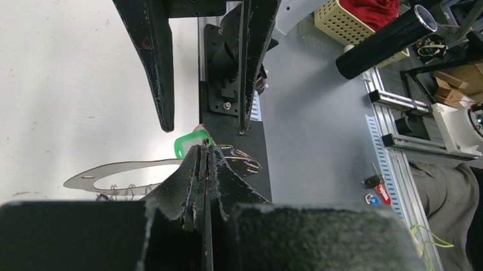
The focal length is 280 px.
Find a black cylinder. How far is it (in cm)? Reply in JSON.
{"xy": [414, 24], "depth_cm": 58.4}
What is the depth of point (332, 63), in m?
0.74
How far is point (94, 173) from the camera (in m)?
0.38
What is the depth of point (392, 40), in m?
0.63
